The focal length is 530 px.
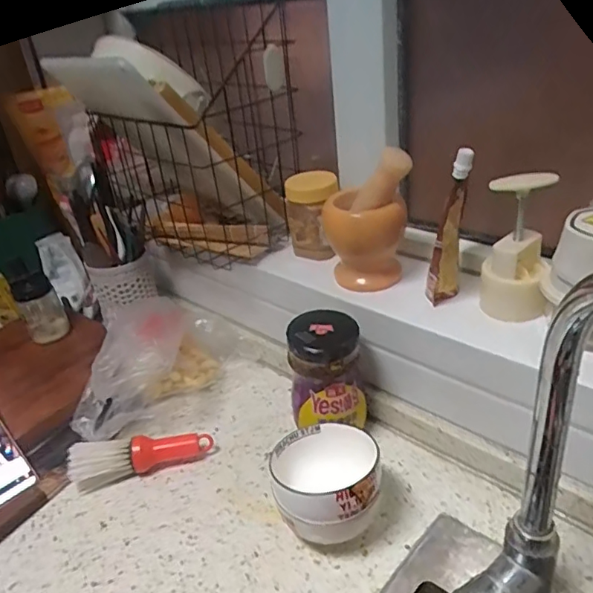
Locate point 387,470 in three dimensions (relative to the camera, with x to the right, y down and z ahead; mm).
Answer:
(104, 198, 608)

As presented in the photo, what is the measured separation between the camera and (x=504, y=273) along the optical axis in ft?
1.792

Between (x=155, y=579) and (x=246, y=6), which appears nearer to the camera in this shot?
(x=155, y=579)

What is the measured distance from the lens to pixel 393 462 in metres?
0.619

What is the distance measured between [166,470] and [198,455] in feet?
0.134

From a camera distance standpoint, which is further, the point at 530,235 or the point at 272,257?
the point at 272,257

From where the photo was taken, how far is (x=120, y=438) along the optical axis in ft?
2.195

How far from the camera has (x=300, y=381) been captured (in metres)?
0.602

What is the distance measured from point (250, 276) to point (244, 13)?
37.2 cm

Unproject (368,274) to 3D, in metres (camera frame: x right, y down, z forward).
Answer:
(0.087, -0.027, 0.651)

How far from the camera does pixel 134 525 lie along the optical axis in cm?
57.9

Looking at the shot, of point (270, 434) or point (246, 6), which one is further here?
point (246, 6)

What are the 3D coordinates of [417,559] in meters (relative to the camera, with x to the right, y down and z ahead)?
(0.116, 0.253, 0.514)

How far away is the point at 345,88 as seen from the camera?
2.228ft

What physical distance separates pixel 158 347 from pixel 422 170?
1.400 ft

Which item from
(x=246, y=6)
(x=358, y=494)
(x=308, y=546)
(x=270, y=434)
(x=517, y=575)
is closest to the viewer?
(x=517, y=575)

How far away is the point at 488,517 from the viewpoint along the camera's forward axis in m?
0.544

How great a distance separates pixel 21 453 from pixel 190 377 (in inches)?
8.97

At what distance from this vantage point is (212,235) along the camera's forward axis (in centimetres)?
77.2

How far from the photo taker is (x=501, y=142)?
2.508ft

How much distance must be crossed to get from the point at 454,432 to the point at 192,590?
0.321m

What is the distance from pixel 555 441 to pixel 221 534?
35.3 cm

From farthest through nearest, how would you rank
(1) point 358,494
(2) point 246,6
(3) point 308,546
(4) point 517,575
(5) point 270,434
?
1. (2) point 246,6
2. (5) point 270,434
3. (3) point 308,546
4. (1) point 358,494
5. (4) point 517,575
